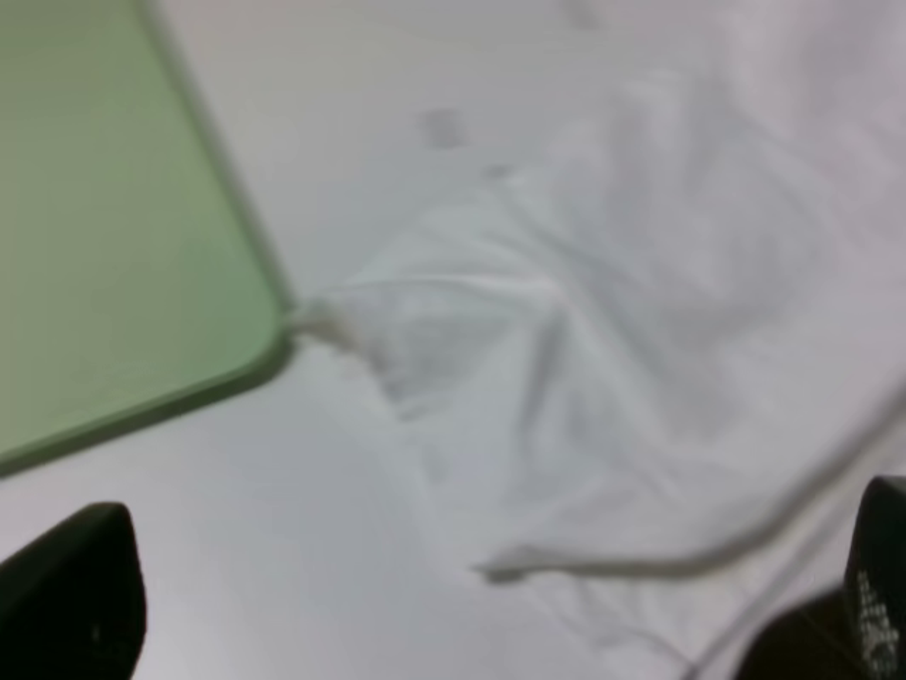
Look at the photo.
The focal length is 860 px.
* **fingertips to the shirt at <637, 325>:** 30.5 cm.
